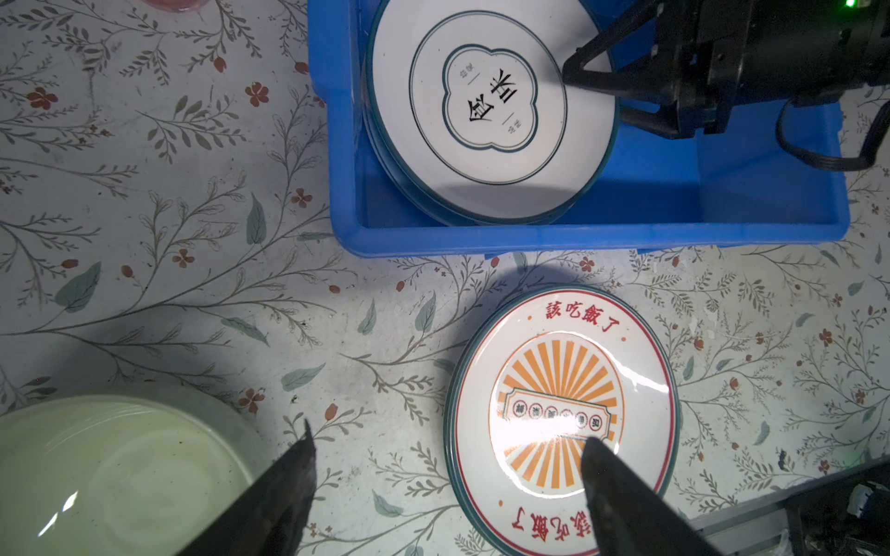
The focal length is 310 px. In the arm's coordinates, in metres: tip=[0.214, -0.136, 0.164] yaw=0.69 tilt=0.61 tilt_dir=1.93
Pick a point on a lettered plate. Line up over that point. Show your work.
Lettered plate: pixel (559, 409)
Where the gripper would land: (397, 370)
Offset right in the image ≈ 0.135 m
Offset up in the image ≈ -0.033 m
Image right, in the arm's axes = (cos(yaw), sin(yaw)) = (cos(0.69), sin(0.69)) = (0.771, 0.637)
Image up, in the arm's axes = (-sin(yaw), cos(yaw)) = (-0.637, 0.771)
Move = offset right · image right + offset up · image up = 0.135 · (0.771, 0.637) + (-0.033) · (-0.637, 0.771) = (0.125, 0.061) m
Target = tip + move = (0.214, -0.136) + (0.125, 0.061) = (0.339, -0.075) m
Distance to move = √(0.125² + 0.061²) = 0.139 m
Already lined up (within 0.02 m)? 0.139 ≥ 0.02, so no
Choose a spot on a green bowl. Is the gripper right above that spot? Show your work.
Green bowl: pixel (110, 471)
Where the gripper would land: (397, 370)
Offset right in the image ≈ -0.180 m
Offset up in the image ≈ -0.052 m
Image right, in the arm's axes = (cos(yaw), sin(yaw)) = (cos(0.69), sin(0.69)) = (0.771, 0.637)
Image up, in the arm's axes = (-sin(yaw), cos(yaw)) = (-0.637, 0.771)
Move = offset right · image right + offset up · image up = -0.180 · (0.771, 0.637) + (-0.052) · (-0.637, 0.771) = (-0.106, -0.155) m
Target = tip + move = (0.214, -0.136) + (-0.106, -0.155) = (0.108, -0.291) m
Distance to move = √((-0.106)² + (-0.155)²) = 0.188 m
Lined up (within 0.02 m)? 0.188 ≥ 0.02, so no
